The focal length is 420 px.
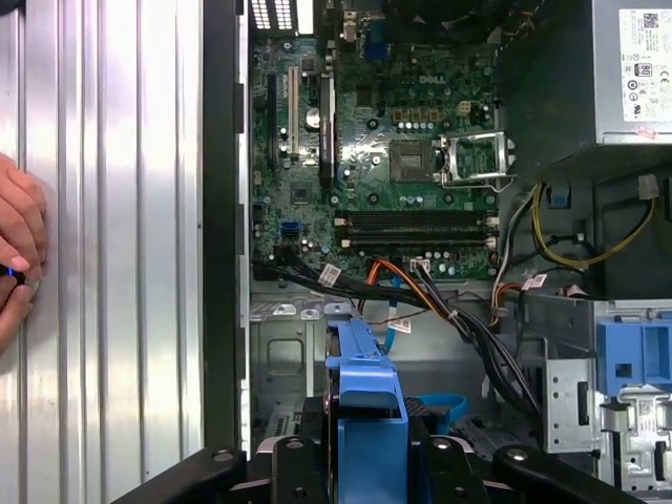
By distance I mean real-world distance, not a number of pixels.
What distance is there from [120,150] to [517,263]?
1.384ft

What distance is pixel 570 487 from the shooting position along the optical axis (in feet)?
0.32

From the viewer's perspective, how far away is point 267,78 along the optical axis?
0.41m

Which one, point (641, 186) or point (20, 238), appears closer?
point (641, 186)

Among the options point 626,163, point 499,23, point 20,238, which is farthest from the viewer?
point 20,238

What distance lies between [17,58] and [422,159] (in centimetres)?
42.7

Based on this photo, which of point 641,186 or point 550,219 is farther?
point 550,219

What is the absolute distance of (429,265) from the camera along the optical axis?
398 mm

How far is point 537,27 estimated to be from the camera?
1.159 ft

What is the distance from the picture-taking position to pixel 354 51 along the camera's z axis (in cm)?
41.8

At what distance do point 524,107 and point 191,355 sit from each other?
0.40 meters

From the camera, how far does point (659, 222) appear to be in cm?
33.8

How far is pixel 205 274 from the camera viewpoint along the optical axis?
250 mm

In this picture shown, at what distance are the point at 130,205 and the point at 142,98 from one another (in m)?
0.11

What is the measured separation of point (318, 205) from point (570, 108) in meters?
0.23

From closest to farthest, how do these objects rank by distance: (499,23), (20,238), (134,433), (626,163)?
1. (626,163)
2. (499,23)
3. (20,238)
4. (134,433)

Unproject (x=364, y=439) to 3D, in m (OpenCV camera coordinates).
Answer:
(0.009, 0.055, 0.126)

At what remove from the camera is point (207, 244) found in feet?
0.82

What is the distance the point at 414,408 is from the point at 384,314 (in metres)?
0.22

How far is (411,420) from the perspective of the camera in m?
0.14

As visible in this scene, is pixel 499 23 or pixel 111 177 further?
pixel 111 177

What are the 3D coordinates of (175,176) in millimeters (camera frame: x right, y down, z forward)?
(-161, -82, 426)

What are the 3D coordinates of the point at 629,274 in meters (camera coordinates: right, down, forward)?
(0.270, 0.016, 0.375)
